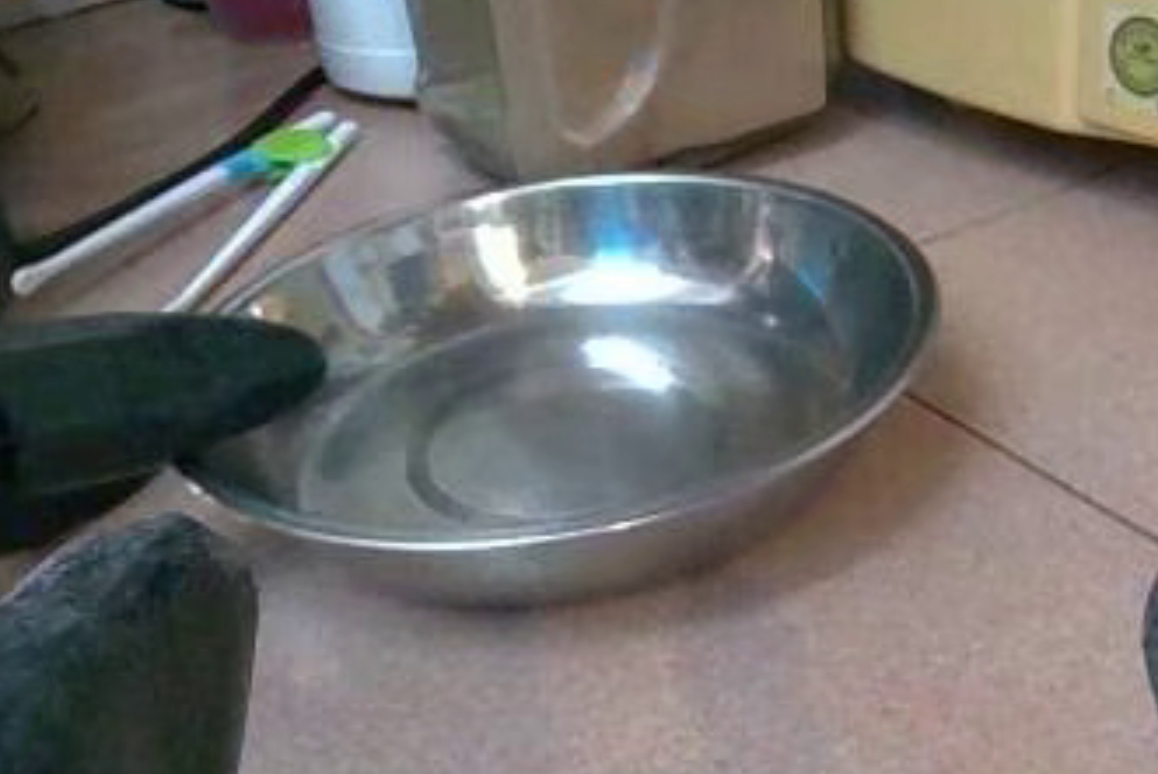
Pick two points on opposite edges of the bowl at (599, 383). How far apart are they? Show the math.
Real size ≈ 15.0 cm
Edge pixels: (218, 447), (935, 327)
Size in the image = √((935 - 218)² + (447 - 327)²) = 727 px
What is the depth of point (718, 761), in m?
0.232
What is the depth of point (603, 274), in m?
0.351
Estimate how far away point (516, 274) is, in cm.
35.2
